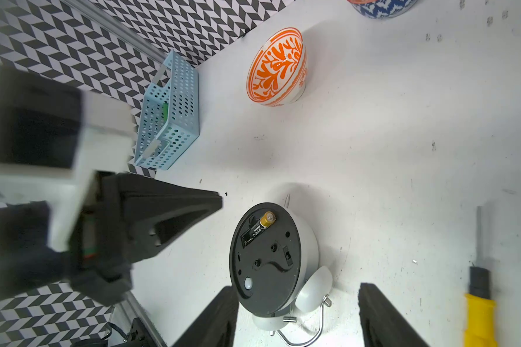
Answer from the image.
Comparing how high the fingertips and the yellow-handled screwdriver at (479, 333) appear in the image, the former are higher.
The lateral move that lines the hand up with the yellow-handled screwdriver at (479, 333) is 0.136 meters right.
